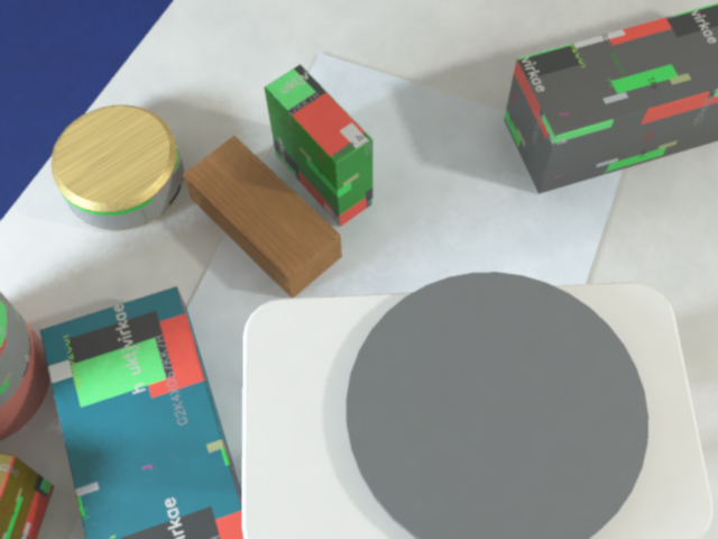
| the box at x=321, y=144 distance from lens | 59.1 cm |
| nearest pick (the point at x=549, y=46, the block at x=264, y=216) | the block at x=264, y=216 |
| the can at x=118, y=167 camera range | 64.3 cm |
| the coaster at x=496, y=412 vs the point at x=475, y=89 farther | the point at x=475, y=89 |
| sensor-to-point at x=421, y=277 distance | 64.0 cm |
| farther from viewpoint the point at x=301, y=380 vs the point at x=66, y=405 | the point at x=66, y=405 |
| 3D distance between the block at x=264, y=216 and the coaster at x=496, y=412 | 34.3 cm |
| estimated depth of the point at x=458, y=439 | 30.6 cm |
